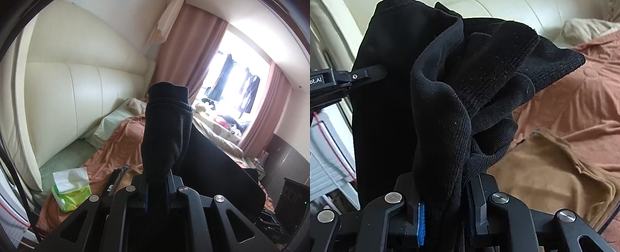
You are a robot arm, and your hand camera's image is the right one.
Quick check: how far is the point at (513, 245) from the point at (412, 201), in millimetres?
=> roughly 42 millimetres
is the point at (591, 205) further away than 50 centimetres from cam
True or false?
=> false
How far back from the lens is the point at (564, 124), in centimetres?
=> roughly 56.9 centimetres
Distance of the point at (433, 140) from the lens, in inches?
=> roughly 3.3 inches
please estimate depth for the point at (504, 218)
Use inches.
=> roughly 3.0 inches
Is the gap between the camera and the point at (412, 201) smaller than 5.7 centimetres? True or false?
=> false
